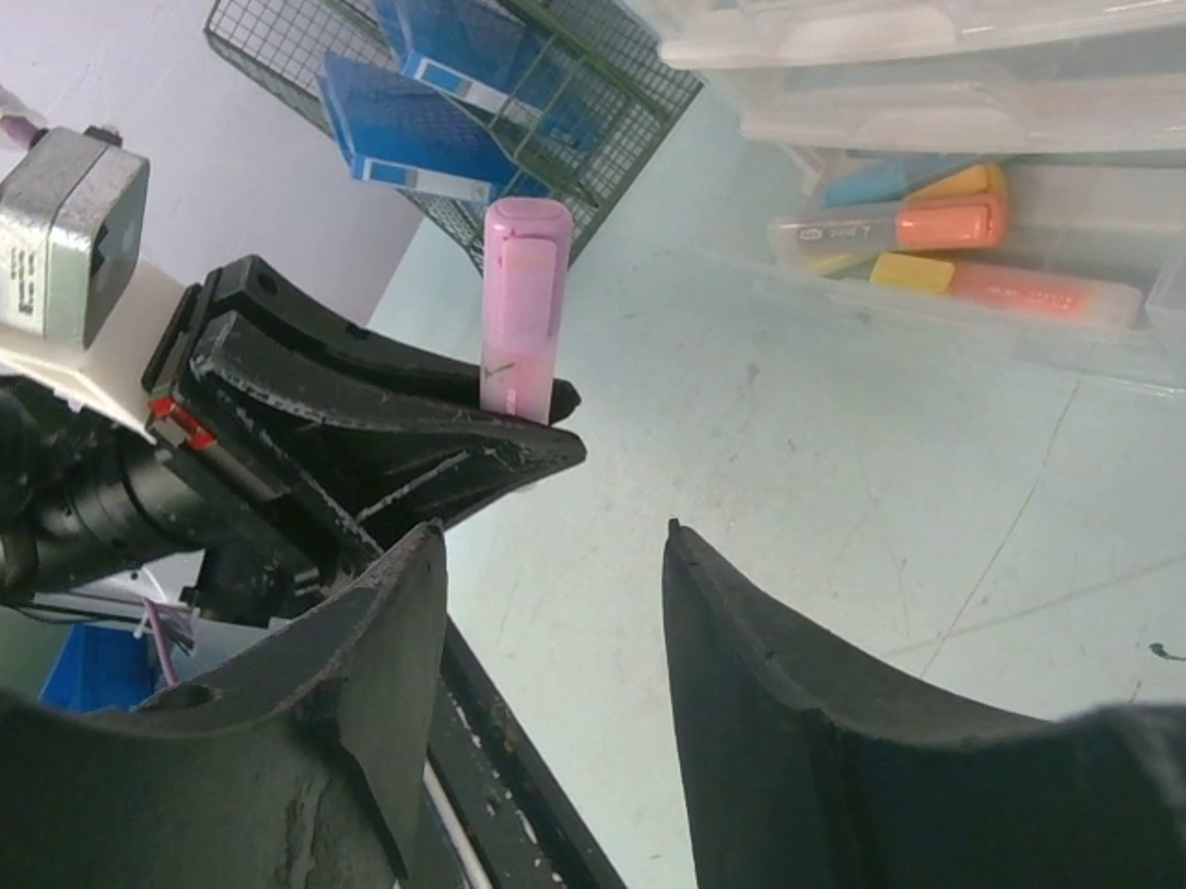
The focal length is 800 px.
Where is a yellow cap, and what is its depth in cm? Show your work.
Position in the image: (901, 269)
Opposite edges: (874, 266), (951, 279)
Span in pixels = √((951 - 874)² + (279 - 266)²) = 78 px
Real span ≈ 3.7 cm
Distance from the camera = focal length · real span / span in pixels = 800 · 3.7 / 78 = 37.9 cm
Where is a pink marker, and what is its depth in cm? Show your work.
Position in the image: (525, 221)
Opposite edges: (484, 303), (560, 313)
Span in pixels = √((560 - 484)² + (313 - 303)²) = 77 px
Real span ≈ 2.2 cm
Distance from the camera = focal length · real span / span in pixels = 800 · 2.2 / 77 = 22.9 cm
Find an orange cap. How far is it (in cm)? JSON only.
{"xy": [946, 223], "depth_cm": 36.2}
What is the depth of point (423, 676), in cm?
11.9
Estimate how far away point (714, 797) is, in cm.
9.7
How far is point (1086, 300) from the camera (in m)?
0.323
